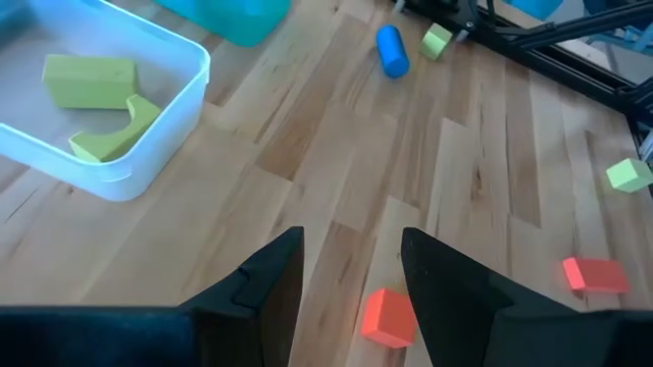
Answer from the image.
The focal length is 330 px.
How far up or down in the gripper frame must the TCP shift to be aligned with the red cube located at (389, 317)? Answer in mm. A rough figure will do. Use a full sentence.
Answer: In the wrist view, the vertical jog that puts the tool tip in line with the red cube located at (389, 317) is 111 mm down.
How far left/right must the TCP travel to sit in line with the red cube located at (389, 317)? Answer in mm. A rough figure will do. Use a full sentence.
Answer: The TCP must translate sideways to align with the red cube located at (389, 317), by 32 mm to the right.
Tool tip moves 39 mm along its heading. Still short of the red cube located at (389, 317) afterwards?
Answer: yes
